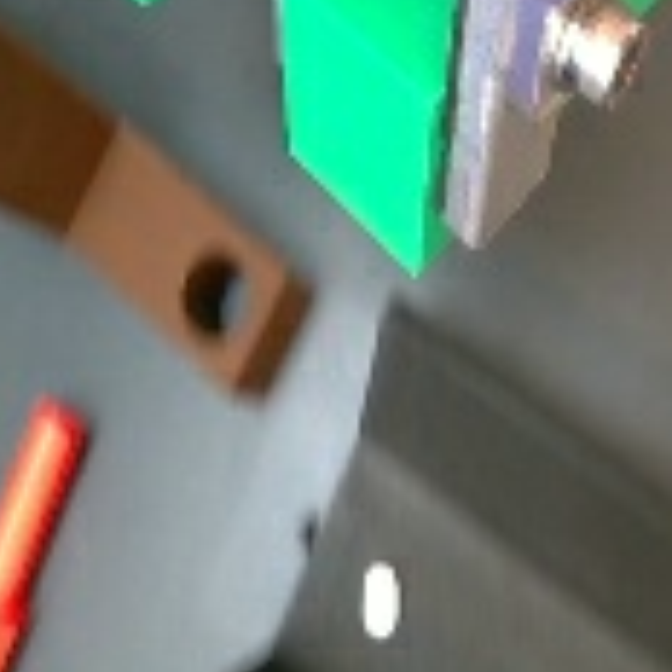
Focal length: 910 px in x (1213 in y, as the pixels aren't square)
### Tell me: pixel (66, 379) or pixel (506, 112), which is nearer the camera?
pixel (506, 112)

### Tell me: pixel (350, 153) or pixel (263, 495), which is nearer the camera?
pixel (350, 153)

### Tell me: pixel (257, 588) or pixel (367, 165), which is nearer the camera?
pixel (367, 165)

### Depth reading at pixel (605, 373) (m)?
0.251

